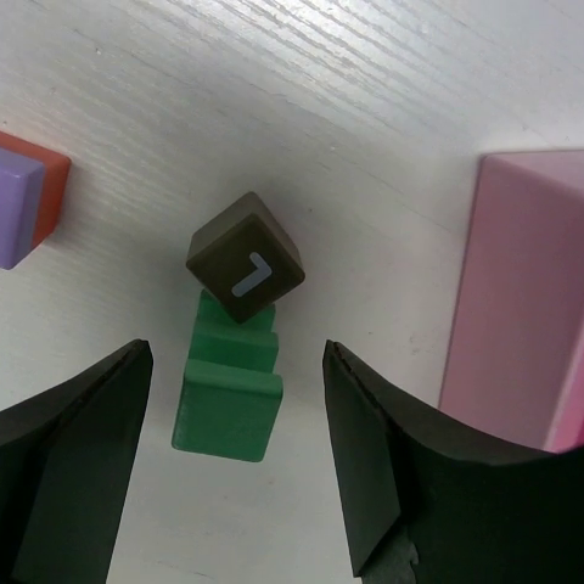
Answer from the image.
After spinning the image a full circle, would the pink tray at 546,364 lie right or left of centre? right
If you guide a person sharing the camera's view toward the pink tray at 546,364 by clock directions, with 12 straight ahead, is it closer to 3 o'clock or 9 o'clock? 3 o'clock
